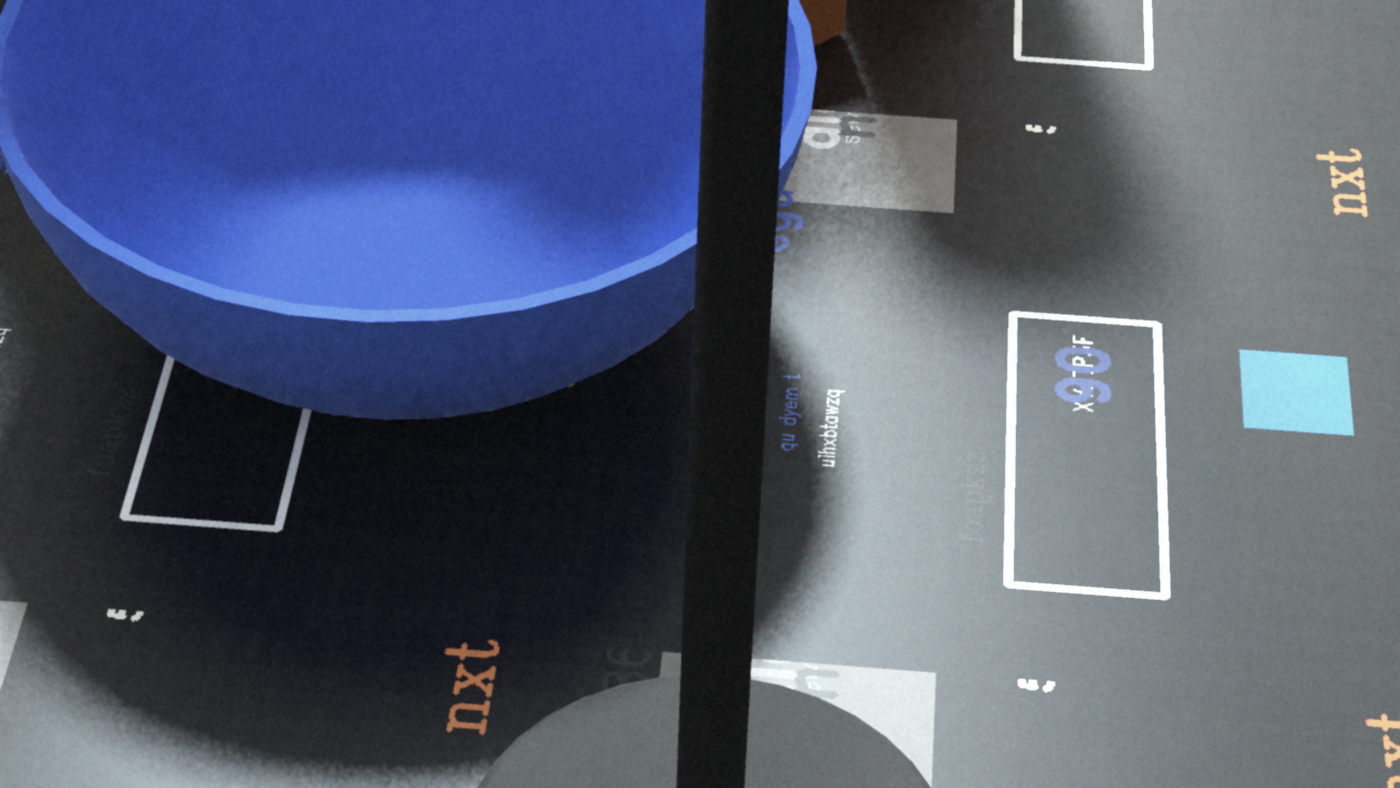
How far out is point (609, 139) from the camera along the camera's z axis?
684 millimetres

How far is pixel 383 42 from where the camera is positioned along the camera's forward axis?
69.7 cm

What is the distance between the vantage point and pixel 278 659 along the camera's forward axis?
592 mm

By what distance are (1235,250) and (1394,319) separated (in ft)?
0.113

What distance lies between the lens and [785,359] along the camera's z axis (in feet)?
2.146

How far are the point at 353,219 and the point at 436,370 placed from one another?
0.311 ft

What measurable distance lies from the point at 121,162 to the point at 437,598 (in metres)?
0.118

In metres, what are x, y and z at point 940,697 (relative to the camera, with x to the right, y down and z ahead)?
(0.041, 0.051, 0.590)

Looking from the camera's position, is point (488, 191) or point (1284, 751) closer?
point (1284, 751)

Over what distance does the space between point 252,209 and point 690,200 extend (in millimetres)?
86

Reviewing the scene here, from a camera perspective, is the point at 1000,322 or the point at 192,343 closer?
the point at 192,343

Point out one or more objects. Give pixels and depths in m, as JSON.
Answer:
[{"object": "bowl", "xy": [374, 184], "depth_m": 0.683}]

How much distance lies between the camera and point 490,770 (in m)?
0.566

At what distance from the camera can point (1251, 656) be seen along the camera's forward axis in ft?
1.967

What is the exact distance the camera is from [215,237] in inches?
26.28

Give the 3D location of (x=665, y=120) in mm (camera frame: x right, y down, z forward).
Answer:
(-7, -53, 678)

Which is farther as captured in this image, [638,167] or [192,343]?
[638,167]

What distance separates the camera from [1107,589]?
0.611 m
